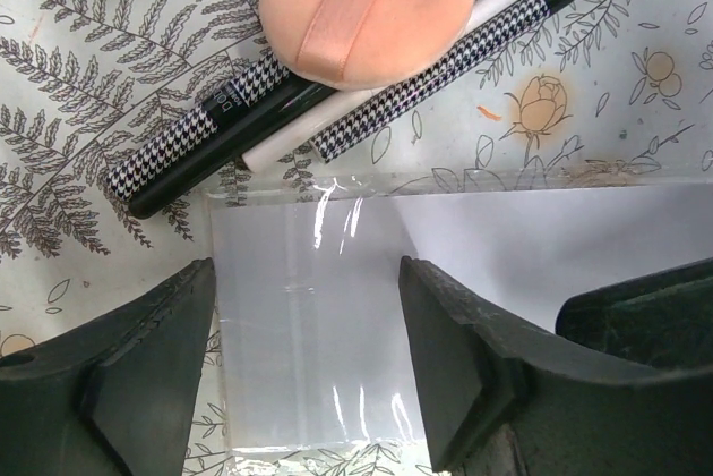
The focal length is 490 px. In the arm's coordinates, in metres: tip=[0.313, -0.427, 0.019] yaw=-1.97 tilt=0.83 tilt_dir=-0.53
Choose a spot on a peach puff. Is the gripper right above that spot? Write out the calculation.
Peach puff: pixel (364, 0)
Where the gripper would land: (312, 267)
Gap right in the image: about 0.010 m
Gap up in the image: about 0.075 m
Image right, in the arm's axes = (cos(yaw), sin(yaw)) = (cos(-1.97), sin(-1.97)) = (-0.389, -0.921)
Image up, in the arm's axes = (-sin(yaw), cos(yaw)) = (0.921, -0.389)
Move = gap right * image right + gap up * image up = 0.010 * (-0.389, -0.921) + 0.075 * (0.921, -0.389) = (0.065, -0.038) m
Goal = tip + move = (0.313, -0.427) + (0.065, -0.038) = (0.378, -0.465) m
Distance to move = sqrt(0.065^2 + (-0.038)^2) = 0.075 m
Lined up (within 0.02 m)? 0.075 >= 0.02, so no
